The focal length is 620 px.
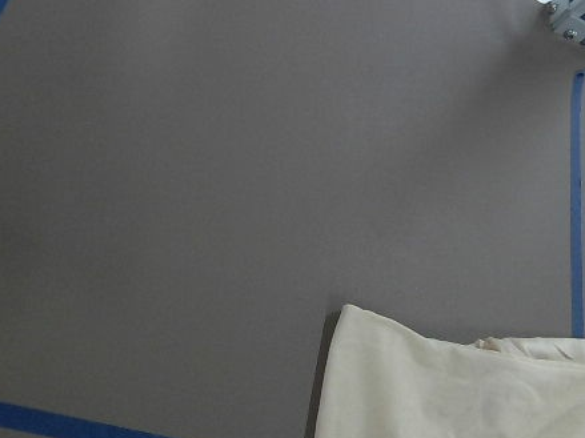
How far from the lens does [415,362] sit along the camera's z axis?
1.139 feet

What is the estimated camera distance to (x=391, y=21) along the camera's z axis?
0.444m

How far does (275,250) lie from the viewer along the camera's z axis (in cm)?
35.0

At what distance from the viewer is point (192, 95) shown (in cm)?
36.7

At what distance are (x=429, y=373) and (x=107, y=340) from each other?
6.86 inches

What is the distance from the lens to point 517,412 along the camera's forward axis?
0.358 m

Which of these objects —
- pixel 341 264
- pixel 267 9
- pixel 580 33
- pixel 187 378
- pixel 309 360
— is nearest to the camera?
pixel 187 378

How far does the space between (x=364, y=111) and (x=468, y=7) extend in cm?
15.1

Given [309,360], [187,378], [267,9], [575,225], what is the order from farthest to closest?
[575,225] → [267,9] → [309,360] → [187,378]

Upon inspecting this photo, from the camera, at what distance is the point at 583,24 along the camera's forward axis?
483 millimetres

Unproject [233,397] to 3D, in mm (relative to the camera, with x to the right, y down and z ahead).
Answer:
(-29, 89, 313)

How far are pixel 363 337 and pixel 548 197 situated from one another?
0.192 metres

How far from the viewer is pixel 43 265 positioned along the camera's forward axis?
0.306 m

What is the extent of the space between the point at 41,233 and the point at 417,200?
0.721ft

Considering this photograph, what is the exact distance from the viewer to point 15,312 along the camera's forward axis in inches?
11.59

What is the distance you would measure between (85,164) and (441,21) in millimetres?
284

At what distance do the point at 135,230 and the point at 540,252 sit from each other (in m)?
0.267

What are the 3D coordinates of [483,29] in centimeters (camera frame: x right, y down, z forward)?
(14.9, -14.9, 47.6)

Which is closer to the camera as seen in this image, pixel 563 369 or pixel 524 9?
pixel 563 369

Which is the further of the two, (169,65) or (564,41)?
(564,41)

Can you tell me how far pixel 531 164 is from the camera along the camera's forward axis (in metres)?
0.443

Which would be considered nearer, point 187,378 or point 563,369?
point 187,378

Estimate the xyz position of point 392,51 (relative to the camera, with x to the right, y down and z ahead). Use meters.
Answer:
(0.071, -0.119, 0.435)
